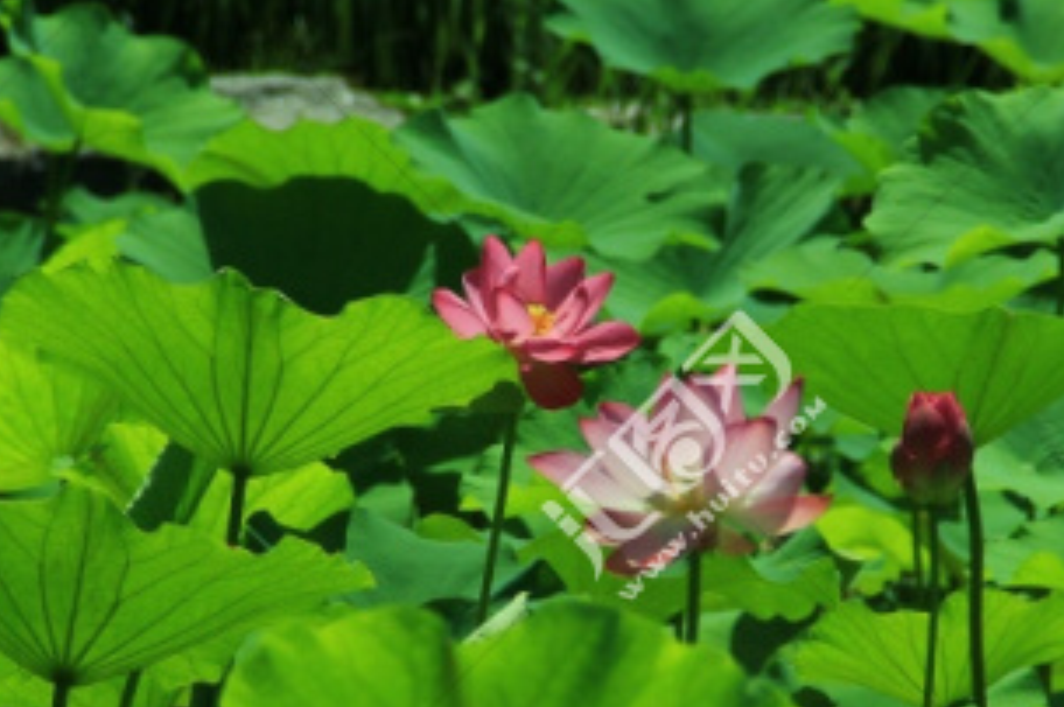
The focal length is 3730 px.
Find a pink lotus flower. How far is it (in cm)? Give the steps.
Position in the image: (687, 474)
Edge pixels: (540, 474), (799, 463)
Span in the image = √((799 − 540)² + (474 − 463)²) = 259 px
Actual span ≈ 21.6 cm
Distance = focal length × actual span / span in the image = 3730 × 21.6 / 259 = 311.1 cm
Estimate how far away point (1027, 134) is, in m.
4.227
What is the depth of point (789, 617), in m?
3.369
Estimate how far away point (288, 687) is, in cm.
211.5
